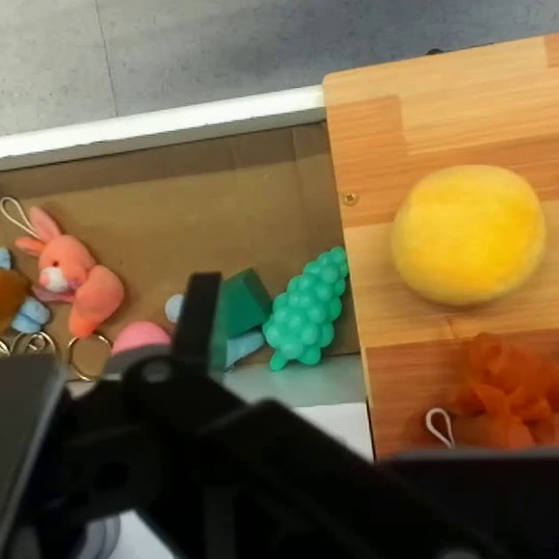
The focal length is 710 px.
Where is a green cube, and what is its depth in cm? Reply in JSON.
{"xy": [242, 310], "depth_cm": 43.9}
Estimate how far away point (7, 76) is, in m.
0.987
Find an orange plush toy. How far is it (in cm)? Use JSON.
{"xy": [520, 387], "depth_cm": 30.7}
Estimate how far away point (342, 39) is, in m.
0.906
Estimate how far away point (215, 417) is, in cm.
9.6
